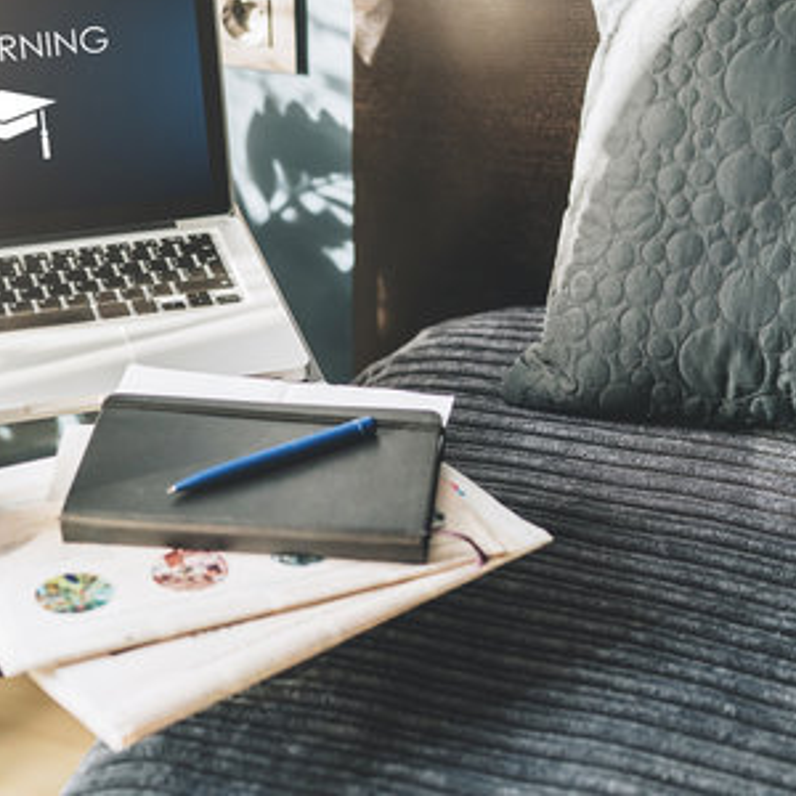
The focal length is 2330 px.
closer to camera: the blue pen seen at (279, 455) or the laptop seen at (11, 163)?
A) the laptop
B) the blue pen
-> B)
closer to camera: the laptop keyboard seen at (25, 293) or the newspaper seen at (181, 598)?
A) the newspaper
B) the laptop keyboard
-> A)
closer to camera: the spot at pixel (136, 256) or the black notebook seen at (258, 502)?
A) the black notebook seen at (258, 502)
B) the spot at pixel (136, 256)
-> A)
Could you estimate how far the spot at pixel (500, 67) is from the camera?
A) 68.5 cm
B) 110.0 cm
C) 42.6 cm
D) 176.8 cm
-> D)
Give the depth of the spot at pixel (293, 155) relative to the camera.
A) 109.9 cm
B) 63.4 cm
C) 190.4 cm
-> C)
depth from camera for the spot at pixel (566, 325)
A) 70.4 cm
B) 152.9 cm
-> B)
